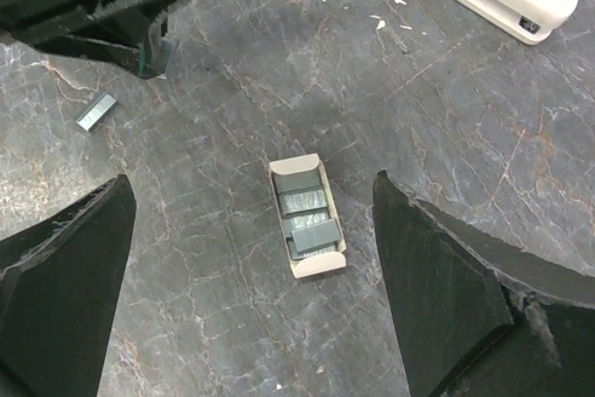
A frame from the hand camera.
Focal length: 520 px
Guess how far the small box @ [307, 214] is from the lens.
11.9 in

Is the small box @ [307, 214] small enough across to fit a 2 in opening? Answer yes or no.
Yes

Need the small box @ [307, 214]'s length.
2.6 in

